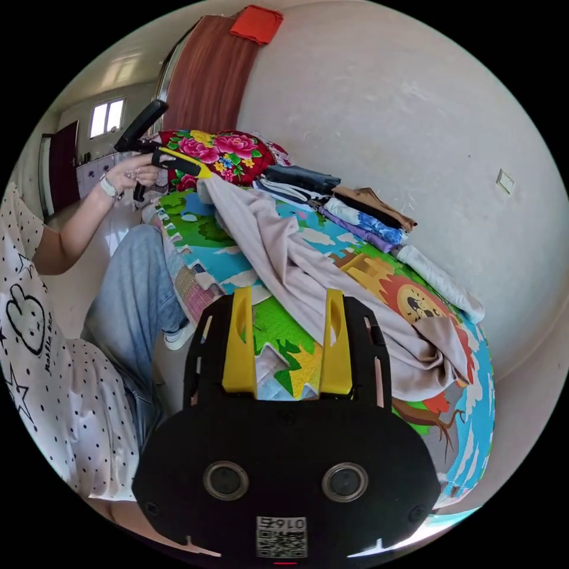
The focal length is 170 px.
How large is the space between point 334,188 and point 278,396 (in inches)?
35.81

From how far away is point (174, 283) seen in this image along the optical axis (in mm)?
361

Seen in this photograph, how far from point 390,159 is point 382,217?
52.7 cm

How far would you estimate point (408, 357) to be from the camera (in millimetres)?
264

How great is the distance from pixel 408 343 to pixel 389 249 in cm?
55.0

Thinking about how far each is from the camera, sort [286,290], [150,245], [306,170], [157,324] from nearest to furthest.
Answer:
[286,290] < [150,245] < [157,324] < [306,170]

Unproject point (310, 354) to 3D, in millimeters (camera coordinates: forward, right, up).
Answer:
(249, 37, -100)

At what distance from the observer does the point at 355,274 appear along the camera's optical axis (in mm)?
461

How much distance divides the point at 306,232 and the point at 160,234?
1.654 feet

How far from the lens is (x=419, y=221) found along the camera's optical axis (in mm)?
794

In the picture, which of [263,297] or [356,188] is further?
[356,188]

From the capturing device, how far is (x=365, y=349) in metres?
0.072

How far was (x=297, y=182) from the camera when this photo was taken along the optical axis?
764 mm

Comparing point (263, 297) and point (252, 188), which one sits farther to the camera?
point (252, 188)

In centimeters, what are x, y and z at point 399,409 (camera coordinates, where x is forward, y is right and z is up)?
(20.5, 19.3, -20.5)

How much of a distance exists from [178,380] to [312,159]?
5.366ft

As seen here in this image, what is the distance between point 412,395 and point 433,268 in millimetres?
676

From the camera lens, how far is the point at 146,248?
35.7 centimetres

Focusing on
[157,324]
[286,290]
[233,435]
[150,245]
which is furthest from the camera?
[157,324]

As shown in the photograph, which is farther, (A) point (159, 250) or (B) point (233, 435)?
(A) point (159, 250)

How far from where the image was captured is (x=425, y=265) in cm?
59.8

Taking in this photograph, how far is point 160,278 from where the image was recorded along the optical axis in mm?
428

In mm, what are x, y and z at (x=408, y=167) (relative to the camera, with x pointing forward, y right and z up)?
(678, 733, 745)
